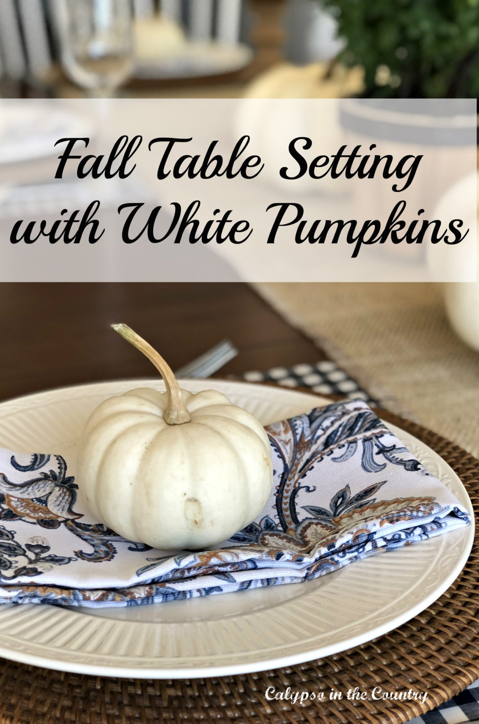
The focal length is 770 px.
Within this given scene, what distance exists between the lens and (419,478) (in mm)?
451

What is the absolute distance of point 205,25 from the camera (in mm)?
3330

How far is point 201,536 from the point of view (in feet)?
1.33

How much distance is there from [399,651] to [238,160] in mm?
1471

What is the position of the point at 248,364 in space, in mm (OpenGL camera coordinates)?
(10, -3, -783)

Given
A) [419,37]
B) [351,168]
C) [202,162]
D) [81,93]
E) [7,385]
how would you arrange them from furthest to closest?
1. [81,93]
2. [202,162]
3. [351,168]
4. [419,37]
5. [7,385]

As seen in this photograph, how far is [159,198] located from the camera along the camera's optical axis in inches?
49.5

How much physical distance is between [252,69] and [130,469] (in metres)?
2.39

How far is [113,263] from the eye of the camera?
101cm

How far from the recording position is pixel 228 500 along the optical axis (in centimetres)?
40

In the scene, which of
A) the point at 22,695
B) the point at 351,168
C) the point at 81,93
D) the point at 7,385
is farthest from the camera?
the point at 81,93

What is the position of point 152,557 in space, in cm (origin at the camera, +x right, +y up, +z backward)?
(-5, -10, -41)

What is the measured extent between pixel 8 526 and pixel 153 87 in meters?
2.03

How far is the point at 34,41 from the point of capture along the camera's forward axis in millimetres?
2740

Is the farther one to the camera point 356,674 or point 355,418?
point 355,418

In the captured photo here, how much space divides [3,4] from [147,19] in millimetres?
491

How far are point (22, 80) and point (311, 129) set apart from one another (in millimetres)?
792

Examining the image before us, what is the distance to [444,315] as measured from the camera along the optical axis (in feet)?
3.14

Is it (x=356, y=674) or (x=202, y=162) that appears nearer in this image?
(x=356, y=674)

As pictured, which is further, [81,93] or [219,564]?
[81,93]

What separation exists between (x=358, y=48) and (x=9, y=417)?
857 mm

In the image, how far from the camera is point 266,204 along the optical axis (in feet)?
4.71

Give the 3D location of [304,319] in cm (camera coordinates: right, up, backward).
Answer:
(8, 5, -90)
